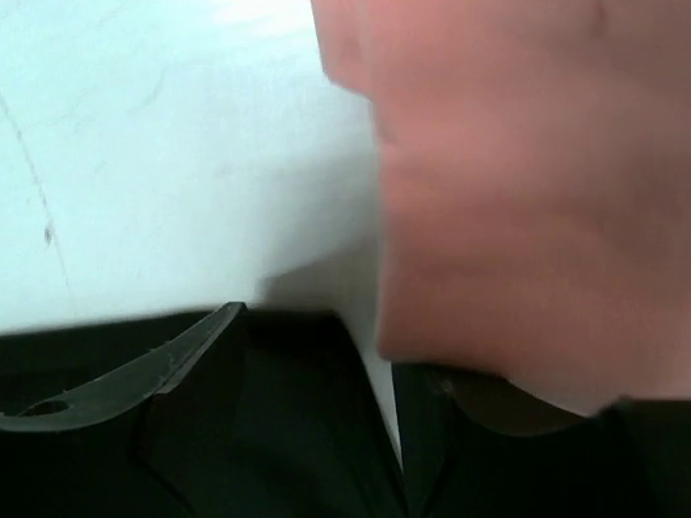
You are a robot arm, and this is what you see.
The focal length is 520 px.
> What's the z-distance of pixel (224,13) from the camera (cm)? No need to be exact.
About 12 centimetres from the camera.
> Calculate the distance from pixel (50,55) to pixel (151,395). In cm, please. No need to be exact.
Close to 11 centimetres.
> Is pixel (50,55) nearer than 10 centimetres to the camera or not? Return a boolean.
false
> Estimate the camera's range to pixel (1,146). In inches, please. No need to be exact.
6 inches.
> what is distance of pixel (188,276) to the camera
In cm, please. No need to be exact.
It's 16 centimetres away.
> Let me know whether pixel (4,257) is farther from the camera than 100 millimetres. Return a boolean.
true
